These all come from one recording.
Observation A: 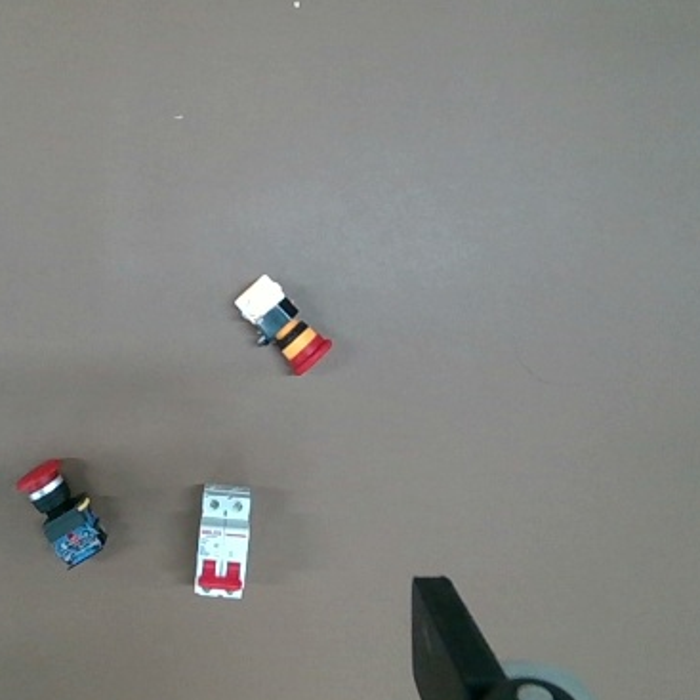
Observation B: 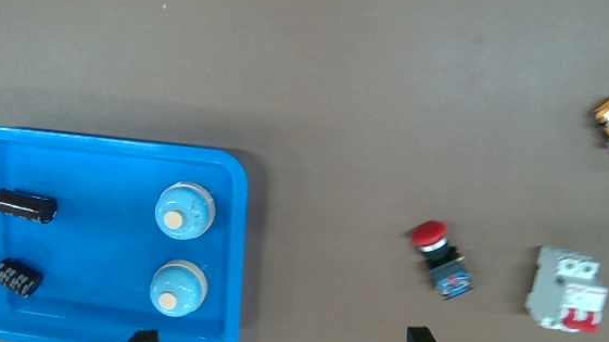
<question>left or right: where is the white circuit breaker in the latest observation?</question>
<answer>right</answer>
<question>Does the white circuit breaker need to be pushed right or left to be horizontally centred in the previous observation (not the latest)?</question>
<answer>right</answer>
